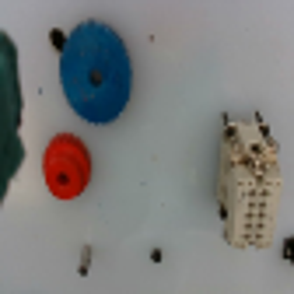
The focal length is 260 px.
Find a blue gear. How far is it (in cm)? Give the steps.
Position in the image: (96, 71)
Edge pixels: (96, 22), (96, 120)
Apparent size = 120 - 22 = 98 px
Physical size ≈ 12.2 cm
Depth = focal length × physical size / apparent size = 260 × 12.2 / 98 = 32.4 cm
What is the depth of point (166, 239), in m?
0.38
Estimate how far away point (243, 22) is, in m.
0.29
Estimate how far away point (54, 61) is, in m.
0.33
